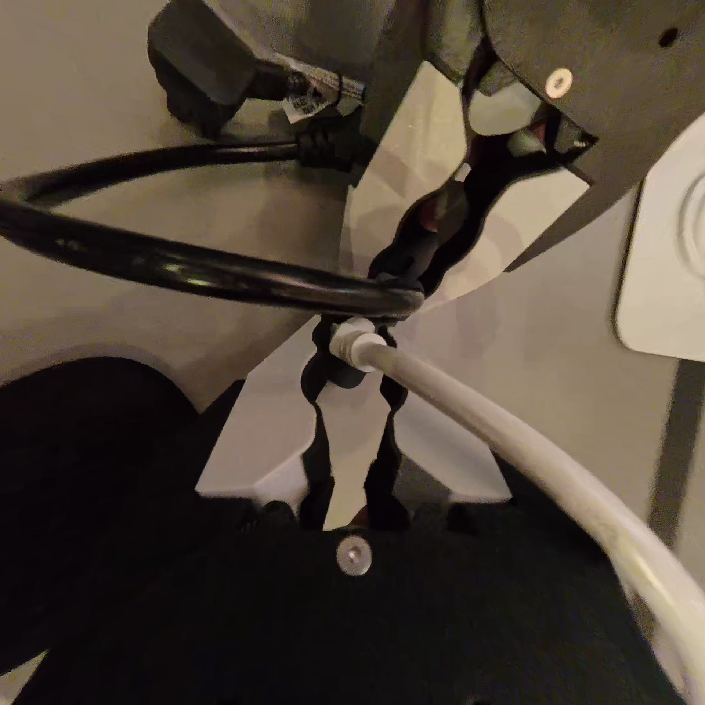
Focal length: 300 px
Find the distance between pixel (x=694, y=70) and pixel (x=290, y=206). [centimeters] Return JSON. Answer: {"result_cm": 15.9}
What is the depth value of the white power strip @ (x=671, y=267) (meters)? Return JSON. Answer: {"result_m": 0.246}
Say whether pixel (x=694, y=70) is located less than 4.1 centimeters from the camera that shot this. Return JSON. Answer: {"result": false}
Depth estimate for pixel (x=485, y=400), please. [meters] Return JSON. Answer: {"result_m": 0.068}
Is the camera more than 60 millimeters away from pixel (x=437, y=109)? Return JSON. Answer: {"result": true}
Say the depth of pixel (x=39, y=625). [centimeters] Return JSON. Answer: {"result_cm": 14.8}
